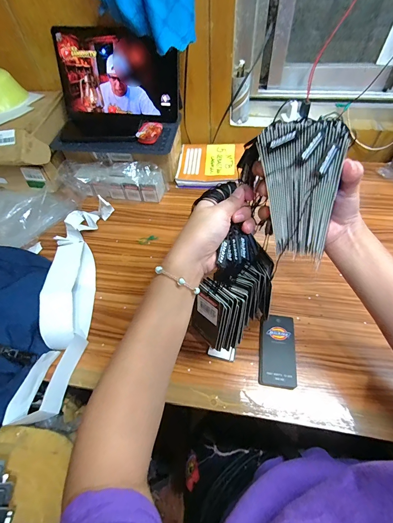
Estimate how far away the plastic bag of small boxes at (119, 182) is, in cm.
63.1
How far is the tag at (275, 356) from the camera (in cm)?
43.2
